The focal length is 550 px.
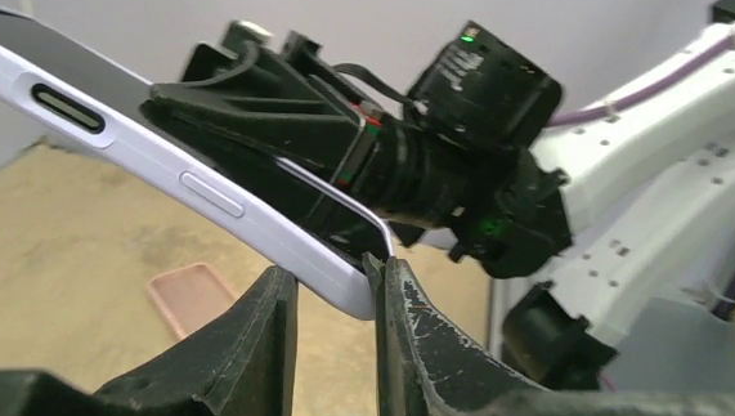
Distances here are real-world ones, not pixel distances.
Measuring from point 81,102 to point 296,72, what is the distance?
13.2 centimetres

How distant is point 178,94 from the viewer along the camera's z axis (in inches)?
7.11

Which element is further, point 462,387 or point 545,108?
point 545,108

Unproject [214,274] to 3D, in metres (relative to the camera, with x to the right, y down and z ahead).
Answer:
(-0.179, 0.078, 0.650)

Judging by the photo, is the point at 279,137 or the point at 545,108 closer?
the point at 279,137

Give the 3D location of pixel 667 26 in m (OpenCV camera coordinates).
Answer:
(0.328, -0.198, 0.592)

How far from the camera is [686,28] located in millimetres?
587

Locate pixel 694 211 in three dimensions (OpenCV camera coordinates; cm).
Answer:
(24.4, 0.3, 41.0)

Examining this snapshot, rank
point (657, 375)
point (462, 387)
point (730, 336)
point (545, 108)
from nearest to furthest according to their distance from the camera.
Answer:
point (462, 387)
point (545, 108)
point (657, 375)
point (730, 336)

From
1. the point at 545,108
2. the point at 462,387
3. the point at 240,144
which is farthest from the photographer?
the point at 545,108

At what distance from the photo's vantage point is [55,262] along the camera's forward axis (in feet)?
2.093

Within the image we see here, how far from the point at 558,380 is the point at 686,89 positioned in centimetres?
24.3

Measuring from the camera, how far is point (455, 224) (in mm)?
333

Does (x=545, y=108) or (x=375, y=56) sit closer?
(x=545, y=108)

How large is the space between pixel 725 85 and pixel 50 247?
2.263ft

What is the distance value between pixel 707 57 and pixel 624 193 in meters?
0.110

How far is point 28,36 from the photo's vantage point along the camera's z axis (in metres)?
0.162

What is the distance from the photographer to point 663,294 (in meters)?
0.736

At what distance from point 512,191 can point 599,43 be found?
1.289 feet

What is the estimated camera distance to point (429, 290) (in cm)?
69.4

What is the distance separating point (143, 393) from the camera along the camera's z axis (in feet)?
0.216

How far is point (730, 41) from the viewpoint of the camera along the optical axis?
0.362m

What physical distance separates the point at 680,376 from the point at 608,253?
278 millimetres
